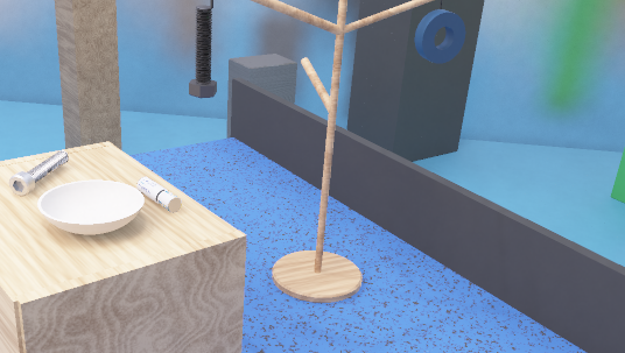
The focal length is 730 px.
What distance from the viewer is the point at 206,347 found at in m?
0.774

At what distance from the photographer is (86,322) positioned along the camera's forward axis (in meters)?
0.660

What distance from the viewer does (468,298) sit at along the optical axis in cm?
109.0

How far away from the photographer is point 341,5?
94.2cm

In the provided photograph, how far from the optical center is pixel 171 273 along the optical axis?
706 millimetres

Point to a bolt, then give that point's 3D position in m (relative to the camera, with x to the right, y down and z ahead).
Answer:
(203,56), at (-0.131, -0.143, 0.884)

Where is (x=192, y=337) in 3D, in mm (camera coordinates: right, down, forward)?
(-125, 168, 755)

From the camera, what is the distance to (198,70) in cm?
89.2

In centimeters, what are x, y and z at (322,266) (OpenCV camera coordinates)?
(1.5, 13.7, 111.7)

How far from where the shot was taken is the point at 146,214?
780 millimetres

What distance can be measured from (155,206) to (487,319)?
51.6 centimetres

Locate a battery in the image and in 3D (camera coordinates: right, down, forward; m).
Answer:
(159, 195), at (-0.166, 0.020, 0.793)

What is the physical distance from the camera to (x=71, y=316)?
64.7 centimetres
